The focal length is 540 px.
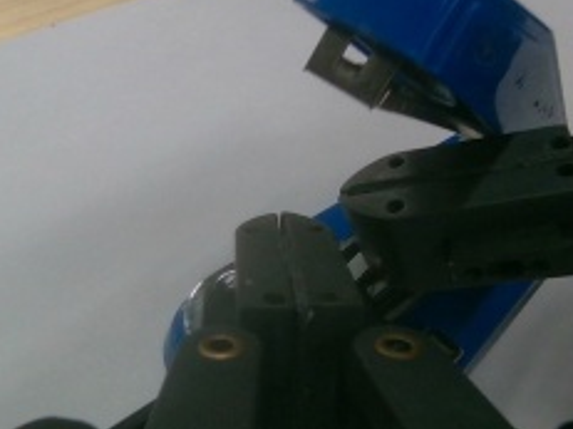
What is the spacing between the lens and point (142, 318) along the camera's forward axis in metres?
0.138

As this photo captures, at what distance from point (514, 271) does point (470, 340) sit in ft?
0.139

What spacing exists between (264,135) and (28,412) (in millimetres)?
120

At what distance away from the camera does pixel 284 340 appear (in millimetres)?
64

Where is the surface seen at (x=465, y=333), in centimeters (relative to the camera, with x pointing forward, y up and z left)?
(13.3, -2.9, -4.2)

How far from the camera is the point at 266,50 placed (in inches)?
9.32

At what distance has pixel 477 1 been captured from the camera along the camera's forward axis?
86 millimetres

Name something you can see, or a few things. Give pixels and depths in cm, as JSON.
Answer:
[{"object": "lid", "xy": [430, 30], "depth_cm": 8.5}]

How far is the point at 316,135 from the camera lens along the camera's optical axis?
0.200m

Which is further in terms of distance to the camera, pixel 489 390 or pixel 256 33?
pixel 256 33

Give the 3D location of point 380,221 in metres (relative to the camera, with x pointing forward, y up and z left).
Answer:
(0.098, -0.001, -0.016)

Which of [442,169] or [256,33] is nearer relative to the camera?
[442,169]

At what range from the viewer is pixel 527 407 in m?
0.136

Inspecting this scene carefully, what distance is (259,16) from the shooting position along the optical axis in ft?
0.843

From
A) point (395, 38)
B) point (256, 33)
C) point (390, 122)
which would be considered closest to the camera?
point (395, 38)

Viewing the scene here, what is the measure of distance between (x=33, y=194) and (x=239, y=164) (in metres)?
0.068

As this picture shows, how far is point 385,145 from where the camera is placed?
0.201m

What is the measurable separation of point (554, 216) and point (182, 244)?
9.9cm
